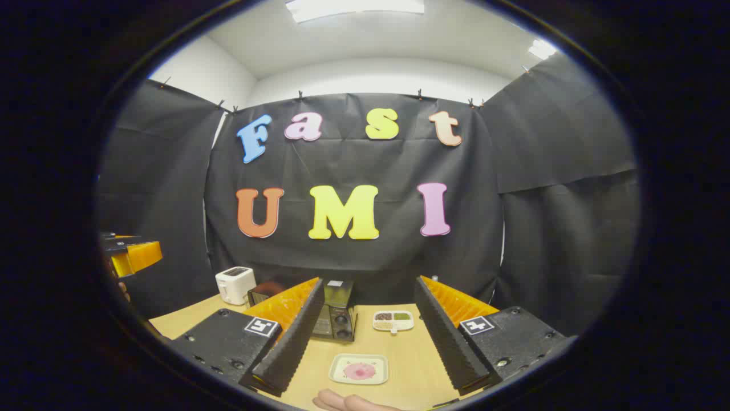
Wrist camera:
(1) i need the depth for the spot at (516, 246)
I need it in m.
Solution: 0.689 metres
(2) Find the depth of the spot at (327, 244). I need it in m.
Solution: 0.880 metres
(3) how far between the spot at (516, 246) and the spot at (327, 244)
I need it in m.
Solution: 0.980 metres
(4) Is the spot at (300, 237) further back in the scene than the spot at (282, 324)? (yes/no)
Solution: yes
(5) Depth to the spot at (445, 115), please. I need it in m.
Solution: 0.947 metres
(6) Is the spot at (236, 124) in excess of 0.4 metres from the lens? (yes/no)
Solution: yes
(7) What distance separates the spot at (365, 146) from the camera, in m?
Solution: 0.935 metres
